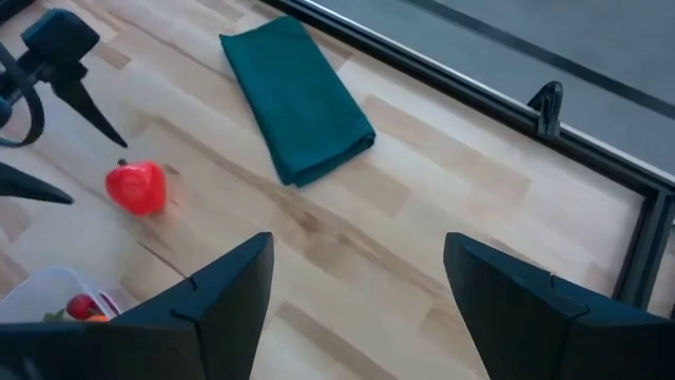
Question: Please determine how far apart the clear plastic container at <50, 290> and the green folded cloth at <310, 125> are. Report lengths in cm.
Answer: 32.7 cm.

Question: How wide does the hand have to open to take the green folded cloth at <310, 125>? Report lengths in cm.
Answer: 11.6 cm.

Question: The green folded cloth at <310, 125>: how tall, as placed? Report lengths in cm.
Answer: 1.8 cm.

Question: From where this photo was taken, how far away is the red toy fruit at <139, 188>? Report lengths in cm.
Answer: 35.1 cm.

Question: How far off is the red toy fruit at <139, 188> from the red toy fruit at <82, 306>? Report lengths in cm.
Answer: 12.0 cm.

